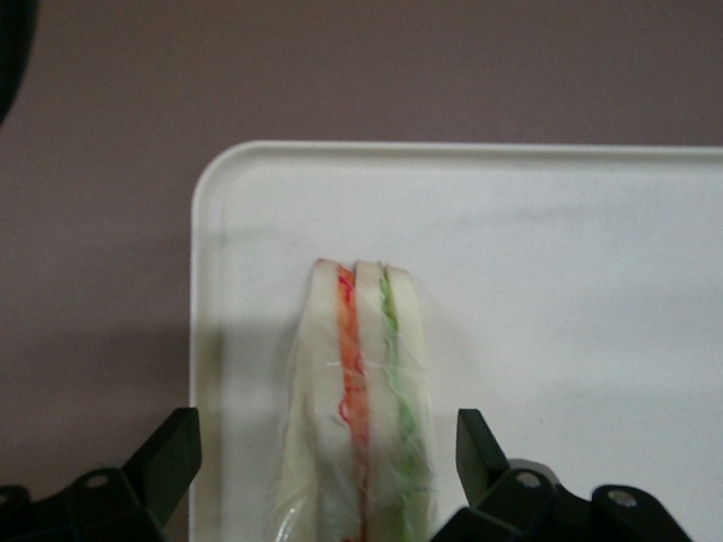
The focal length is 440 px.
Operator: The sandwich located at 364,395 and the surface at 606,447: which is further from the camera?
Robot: the surface at 606,447
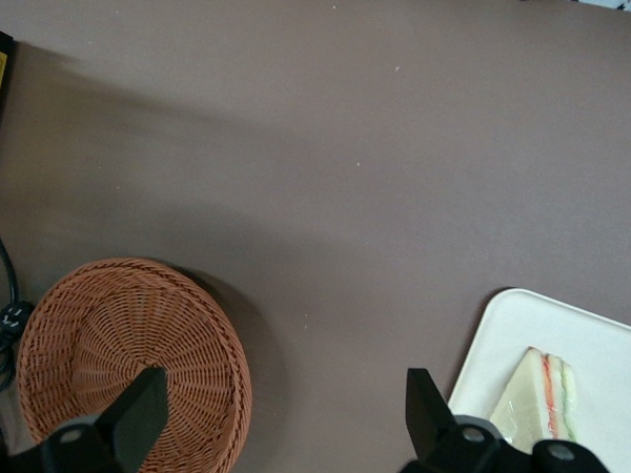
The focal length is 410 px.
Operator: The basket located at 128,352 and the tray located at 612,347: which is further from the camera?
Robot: the basket
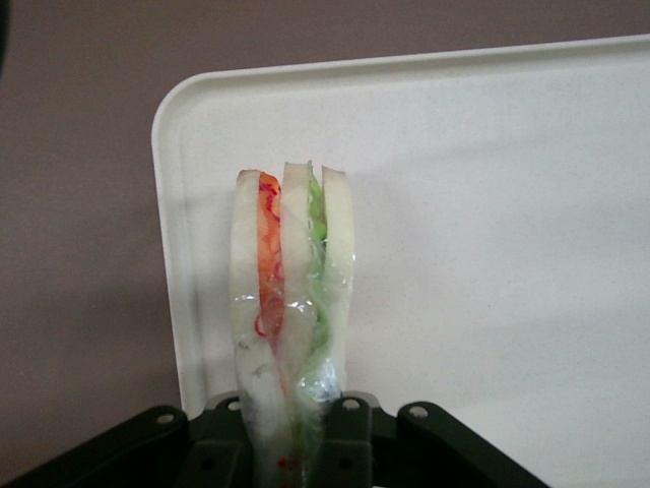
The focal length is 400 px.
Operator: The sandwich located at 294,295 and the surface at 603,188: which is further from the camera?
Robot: the surface at 603,188
